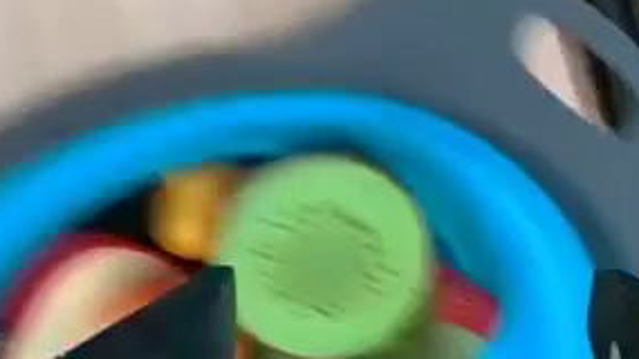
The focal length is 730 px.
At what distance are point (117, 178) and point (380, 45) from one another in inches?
2.62

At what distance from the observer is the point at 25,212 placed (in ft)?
0.48

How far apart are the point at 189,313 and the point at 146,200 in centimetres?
9.5

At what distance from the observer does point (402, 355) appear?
0.594 feet

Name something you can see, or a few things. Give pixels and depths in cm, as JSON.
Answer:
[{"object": "green fruit", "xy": [321, 254], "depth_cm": 15.9}]

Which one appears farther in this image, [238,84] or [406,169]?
[406,169]

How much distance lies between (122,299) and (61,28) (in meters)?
0.07

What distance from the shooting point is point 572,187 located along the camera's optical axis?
0.15 metres

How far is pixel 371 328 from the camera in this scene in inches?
6.46

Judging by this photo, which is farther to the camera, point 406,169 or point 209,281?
point 406,169

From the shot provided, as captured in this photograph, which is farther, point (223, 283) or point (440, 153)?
point (440, 153)

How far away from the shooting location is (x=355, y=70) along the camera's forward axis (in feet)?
0.43

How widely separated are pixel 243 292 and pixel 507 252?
70 mm

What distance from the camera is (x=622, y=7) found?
25.9 cm

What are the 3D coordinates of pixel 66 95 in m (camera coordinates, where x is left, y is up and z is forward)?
(0.041, 0.014, 0.120)

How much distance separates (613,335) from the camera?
9.6 centimetres

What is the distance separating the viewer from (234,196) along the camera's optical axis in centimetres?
17.1

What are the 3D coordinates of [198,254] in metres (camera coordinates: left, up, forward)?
(0.029, -0.018, 0.175)
